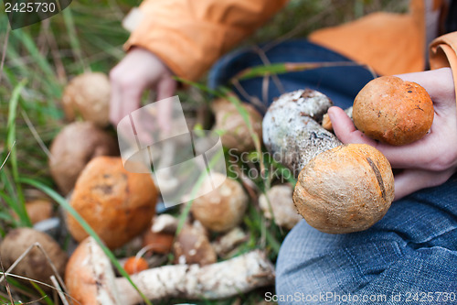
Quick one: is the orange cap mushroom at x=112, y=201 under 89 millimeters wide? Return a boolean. true
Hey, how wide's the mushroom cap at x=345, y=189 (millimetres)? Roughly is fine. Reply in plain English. 56 millimeters wide.
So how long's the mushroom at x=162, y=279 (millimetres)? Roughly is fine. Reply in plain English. Probably 169 millimeters.
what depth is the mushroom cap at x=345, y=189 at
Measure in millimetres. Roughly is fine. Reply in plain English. 259 millimeters, roughly.
